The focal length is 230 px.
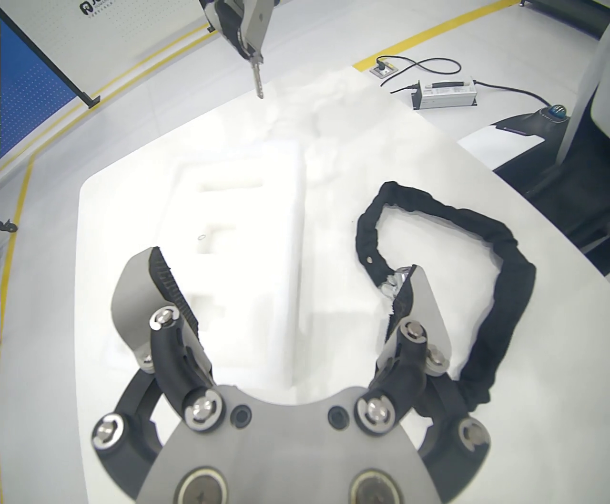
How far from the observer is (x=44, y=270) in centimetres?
131.4

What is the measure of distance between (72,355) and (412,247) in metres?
1.49

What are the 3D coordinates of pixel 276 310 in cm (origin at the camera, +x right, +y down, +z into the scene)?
(-1.4, 5.1, 21.4)

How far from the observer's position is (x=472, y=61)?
115.5 cm

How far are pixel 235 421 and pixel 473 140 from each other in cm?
80.3

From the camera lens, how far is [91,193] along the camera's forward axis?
1.412 ft

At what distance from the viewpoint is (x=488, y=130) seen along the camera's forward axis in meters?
0.58

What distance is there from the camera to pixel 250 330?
21.8 cm

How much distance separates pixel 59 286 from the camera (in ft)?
4.02

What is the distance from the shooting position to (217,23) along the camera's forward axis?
0.18 meters

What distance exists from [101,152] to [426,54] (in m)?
2.33

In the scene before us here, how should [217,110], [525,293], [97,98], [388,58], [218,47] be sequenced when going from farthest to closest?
[97,98]
[218,47]
[388,58]
[217,110]
[525,293]

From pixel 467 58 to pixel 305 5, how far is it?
152.5cm

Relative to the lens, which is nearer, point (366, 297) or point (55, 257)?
point (366, 297)

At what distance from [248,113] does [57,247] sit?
5.594 feet

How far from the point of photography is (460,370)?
0.20m

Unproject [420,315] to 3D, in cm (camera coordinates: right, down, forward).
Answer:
(5.2, 2.4, 9.1)

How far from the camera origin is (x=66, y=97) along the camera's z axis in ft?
6.42

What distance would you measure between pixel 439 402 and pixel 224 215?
0.28 m

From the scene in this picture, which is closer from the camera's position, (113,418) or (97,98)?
(113,418)

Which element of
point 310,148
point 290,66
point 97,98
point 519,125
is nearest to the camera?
point 310,148

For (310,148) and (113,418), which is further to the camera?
(310,148)

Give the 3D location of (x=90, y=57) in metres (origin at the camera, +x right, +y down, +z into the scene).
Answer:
(-1.809, -1.792, 1.833)
